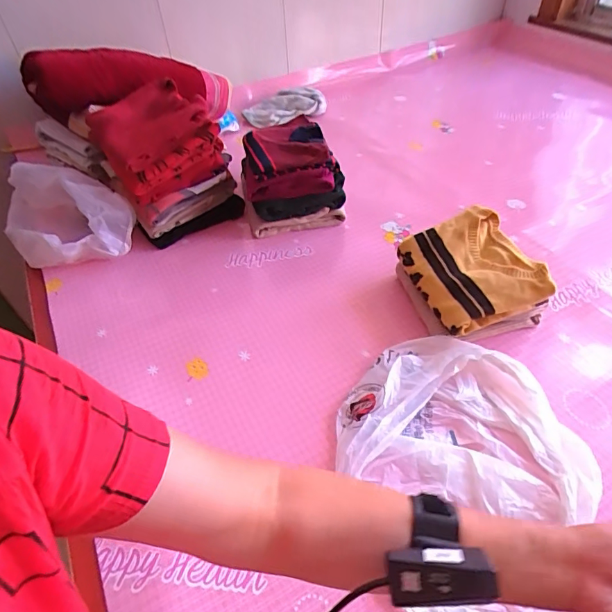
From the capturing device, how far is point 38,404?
0.214 metres

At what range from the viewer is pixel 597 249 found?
1648 mm

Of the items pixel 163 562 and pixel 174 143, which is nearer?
pixel 163 562

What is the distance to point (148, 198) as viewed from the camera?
37.31 inches

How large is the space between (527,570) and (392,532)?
103mm

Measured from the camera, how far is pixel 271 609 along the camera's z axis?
0.533 m

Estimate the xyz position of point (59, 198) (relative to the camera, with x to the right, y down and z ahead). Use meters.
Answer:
(-0.603, -0.264, 1.061)

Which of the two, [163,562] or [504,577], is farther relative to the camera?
[163,562]

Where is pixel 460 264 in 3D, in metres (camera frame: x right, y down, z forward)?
(0.285, -0.076, 0.800)

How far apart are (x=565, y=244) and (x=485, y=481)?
137.8cm

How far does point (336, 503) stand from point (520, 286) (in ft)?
1.829

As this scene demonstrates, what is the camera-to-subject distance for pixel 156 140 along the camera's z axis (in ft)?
2.979

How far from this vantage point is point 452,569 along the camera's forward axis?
0.931 feet

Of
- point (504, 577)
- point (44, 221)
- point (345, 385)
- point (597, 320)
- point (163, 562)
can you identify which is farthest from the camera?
point (44, 221)

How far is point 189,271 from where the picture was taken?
3.265ft

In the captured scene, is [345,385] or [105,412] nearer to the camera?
[105,412]

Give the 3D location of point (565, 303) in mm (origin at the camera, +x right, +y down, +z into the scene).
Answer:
(517, -5, 863)

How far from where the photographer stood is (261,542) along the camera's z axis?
1.056ft

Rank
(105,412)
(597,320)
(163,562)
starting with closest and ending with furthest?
(105,412), (163,562), (597,320)

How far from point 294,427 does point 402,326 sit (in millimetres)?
294

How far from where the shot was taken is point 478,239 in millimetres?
823

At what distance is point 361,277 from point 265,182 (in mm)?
303

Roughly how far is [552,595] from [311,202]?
0.842 m
